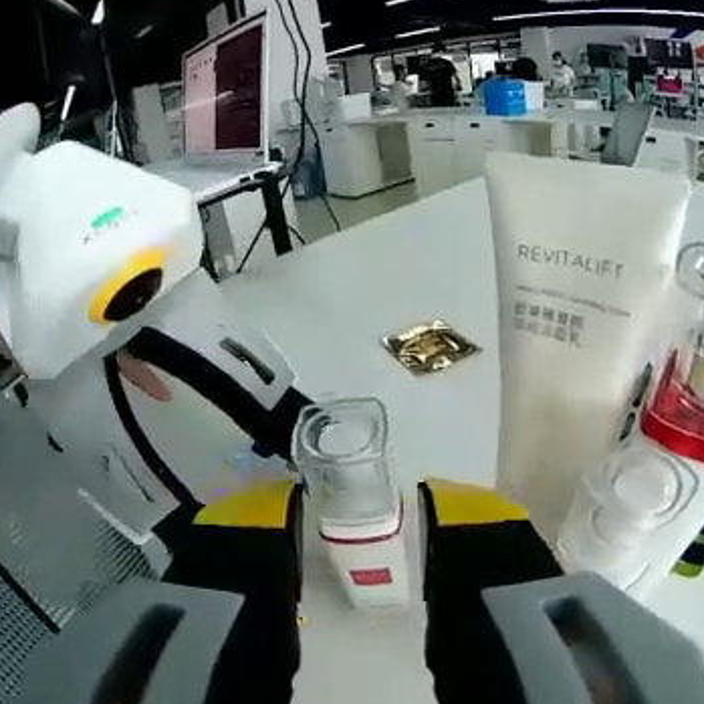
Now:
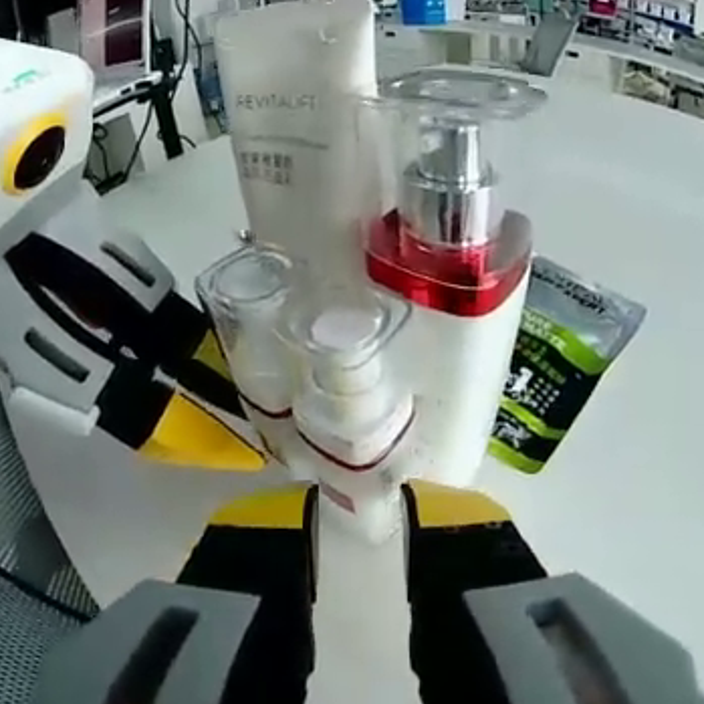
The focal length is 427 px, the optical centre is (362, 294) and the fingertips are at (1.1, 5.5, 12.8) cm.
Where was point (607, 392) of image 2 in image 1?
out of view
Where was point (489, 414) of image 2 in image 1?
[690, 540]
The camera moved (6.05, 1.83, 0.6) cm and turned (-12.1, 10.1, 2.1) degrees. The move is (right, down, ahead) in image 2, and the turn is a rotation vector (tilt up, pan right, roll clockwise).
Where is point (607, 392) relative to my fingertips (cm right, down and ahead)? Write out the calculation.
Same point in image 1: out of view, so can't triangulate
Estimated depth ≈ 20.6 cm
Right of the camera ≈ 13.7 cm
Down from the camera ≈ 5.5 cm
Offset = (right, down, depth) - fingertips = (13.7, 5.5, 20.6) - (1.1, 5.5, 12.8) = (12.6, 0.0, 7.8) cm
Between the fingers? no
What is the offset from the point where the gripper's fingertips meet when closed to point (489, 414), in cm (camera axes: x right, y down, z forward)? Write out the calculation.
Same point in image 1: (690, 540)
Lens distortion: too large to triangulate
Estimated depth ≈ 13.5 cm
Right of the camera ≈ 4.3 cm
Down from the camera ≈ 4.0 cm
Offset = (right, down, depth) - fingertips = (4.3, 4.0, 13.5) - (1.1, 5.5, 12.8) = (3.2, -1.5, 0.7) cm
Between the fingers? maybe
